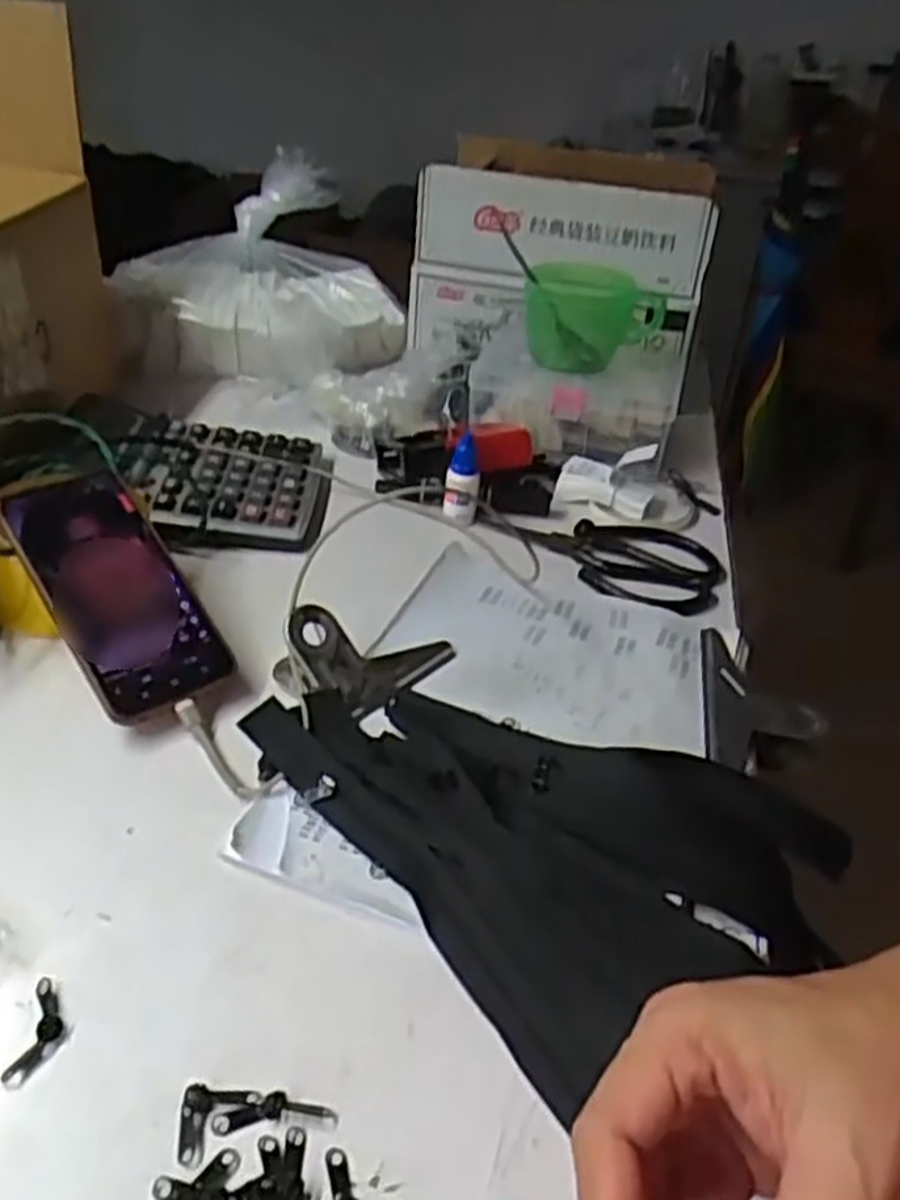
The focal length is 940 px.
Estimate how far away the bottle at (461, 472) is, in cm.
71.1
